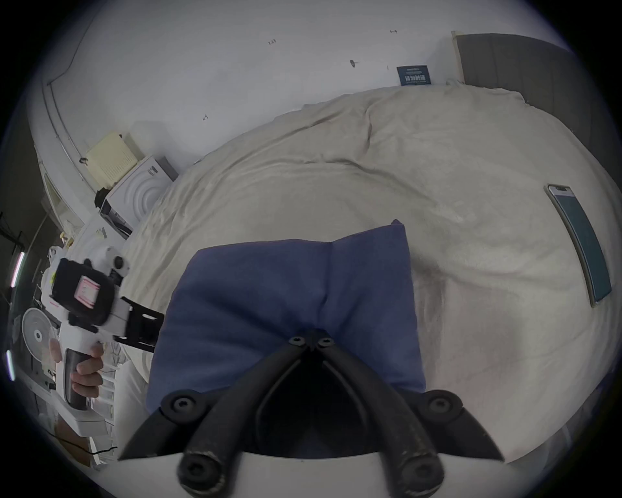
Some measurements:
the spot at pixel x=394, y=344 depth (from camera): 87 mm
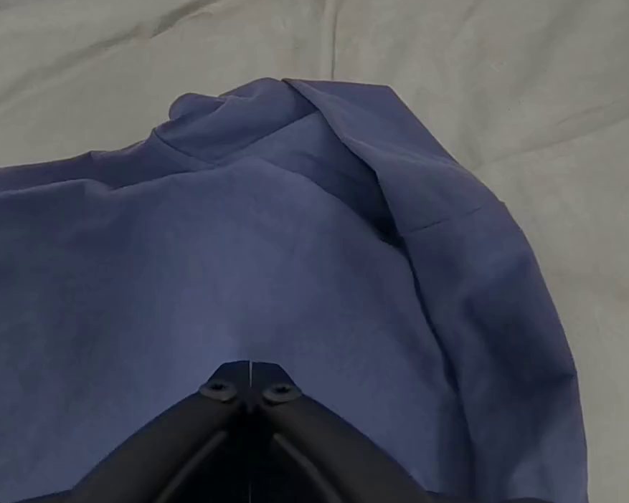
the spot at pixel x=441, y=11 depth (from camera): 256 mm
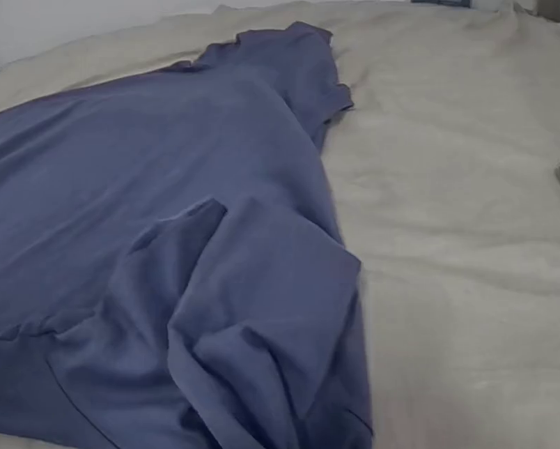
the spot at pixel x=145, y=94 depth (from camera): 425 mm
